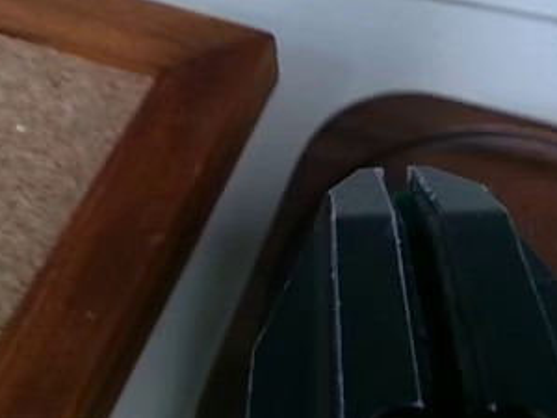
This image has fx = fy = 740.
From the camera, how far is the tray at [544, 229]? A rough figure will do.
139 millimeters
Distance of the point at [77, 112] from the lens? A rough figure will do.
152 millimeters
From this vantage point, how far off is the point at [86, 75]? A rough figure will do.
157 millimeters
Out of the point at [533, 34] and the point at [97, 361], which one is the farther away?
The point at [533, 34]
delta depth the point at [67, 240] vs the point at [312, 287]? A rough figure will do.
63 millimeters
